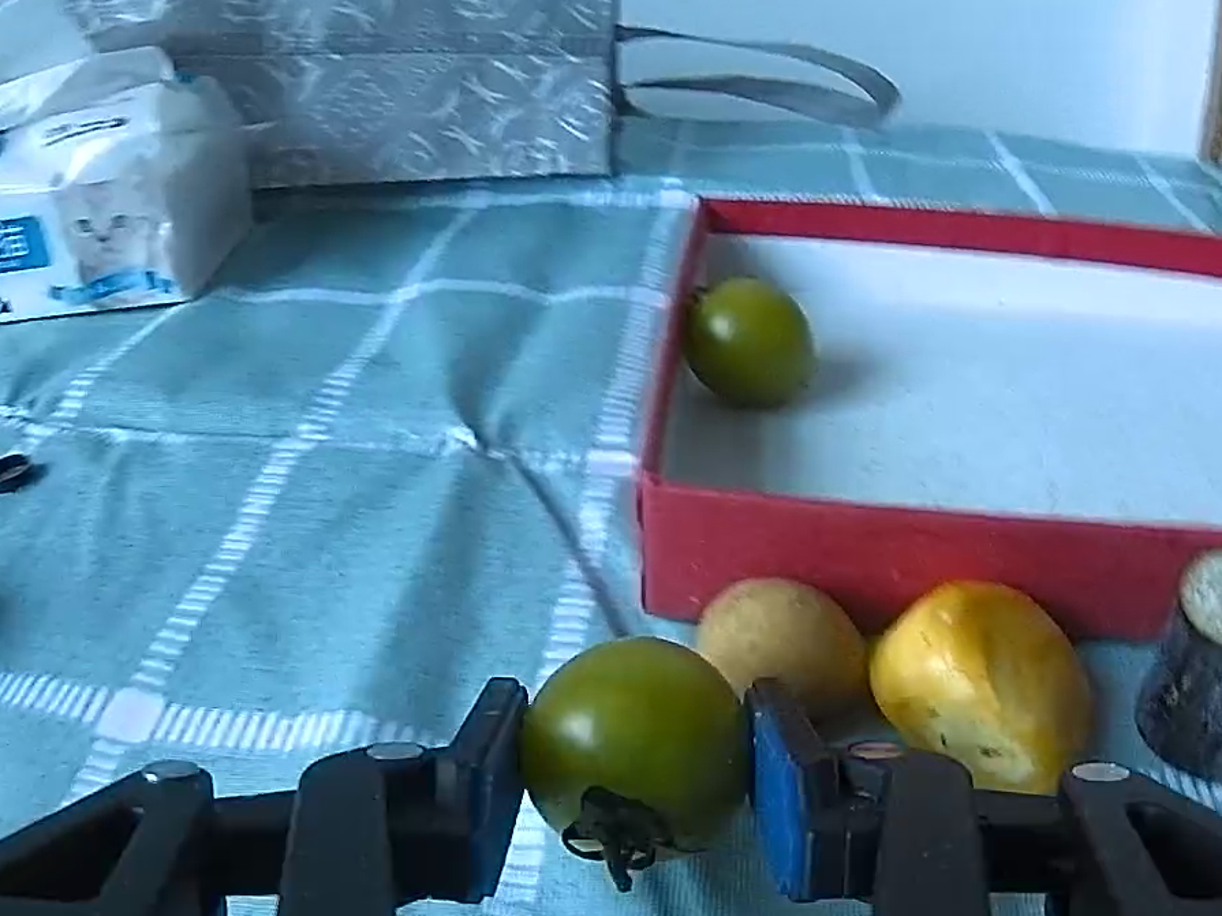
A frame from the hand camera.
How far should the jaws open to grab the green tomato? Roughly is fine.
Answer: 31 mm.
